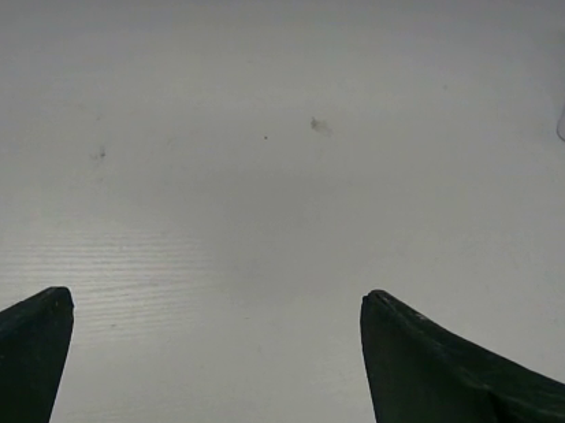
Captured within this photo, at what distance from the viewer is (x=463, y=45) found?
567 mm

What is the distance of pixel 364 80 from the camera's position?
525 millimetres

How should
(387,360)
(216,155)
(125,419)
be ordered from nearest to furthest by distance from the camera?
1. (387,360)
2. (125,419)
3. (216,155)

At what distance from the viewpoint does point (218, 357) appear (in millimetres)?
397

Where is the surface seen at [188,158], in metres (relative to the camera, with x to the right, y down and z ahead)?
(-0.081, -0.045, 0.455)

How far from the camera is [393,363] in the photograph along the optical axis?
119 millimetres

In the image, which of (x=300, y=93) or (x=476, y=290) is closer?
(x=476, y=290)

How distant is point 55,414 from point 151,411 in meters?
0.067

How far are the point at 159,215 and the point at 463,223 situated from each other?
26.4 centimetres

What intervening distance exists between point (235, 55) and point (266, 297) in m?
0.232

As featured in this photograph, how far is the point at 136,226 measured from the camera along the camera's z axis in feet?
1.386

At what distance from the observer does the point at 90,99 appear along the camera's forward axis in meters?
0.458

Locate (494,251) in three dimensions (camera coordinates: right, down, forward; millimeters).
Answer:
(184, 35, 482)

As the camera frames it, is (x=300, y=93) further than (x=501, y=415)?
Yes

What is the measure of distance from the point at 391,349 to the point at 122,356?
307 mm

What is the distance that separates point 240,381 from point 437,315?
17.2cm

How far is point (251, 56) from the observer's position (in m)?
0.509

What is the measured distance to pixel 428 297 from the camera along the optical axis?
1.482ft

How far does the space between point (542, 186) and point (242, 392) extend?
33.7cm

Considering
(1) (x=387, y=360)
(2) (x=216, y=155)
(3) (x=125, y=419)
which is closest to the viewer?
(1) (x=387, y=360)

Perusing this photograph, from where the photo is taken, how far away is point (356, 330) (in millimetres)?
428

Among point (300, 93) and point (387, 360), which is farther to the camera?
point (300, 93)

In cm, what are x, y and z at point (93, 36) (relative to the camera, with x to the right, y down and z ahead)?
(-17.3, -16.1, 48.3)
